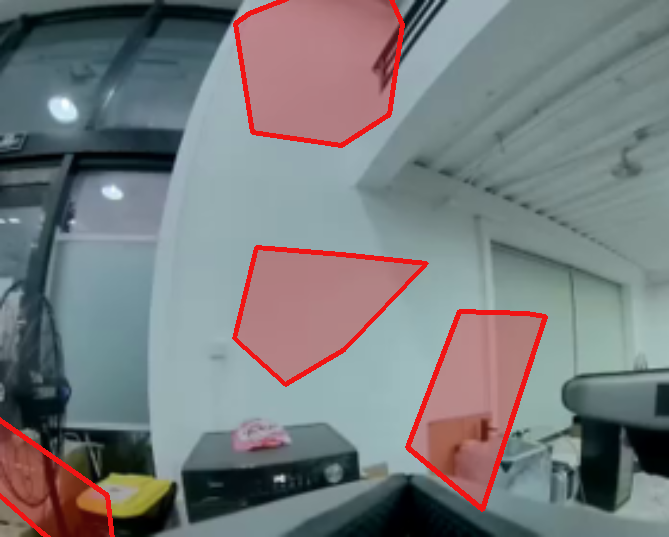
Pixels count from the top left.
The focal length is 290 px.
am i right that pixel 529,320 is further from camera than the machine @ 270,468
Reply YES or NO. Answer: YES
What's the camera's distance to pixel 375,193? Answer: 6.9ft
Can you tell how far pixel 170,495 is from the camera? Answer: 3.8ft
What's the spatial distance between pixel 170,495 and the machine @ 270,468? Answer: 3.0ft
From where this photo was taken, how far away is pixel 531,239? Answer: 8.5ft
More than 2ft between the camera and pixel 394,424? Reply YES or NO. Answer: YES
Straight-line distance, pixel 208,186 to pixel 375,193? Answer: 3.6ft
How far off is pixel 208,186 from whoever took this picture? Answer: 5.9ft
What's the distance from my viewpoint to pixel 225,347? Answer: 5.1ft
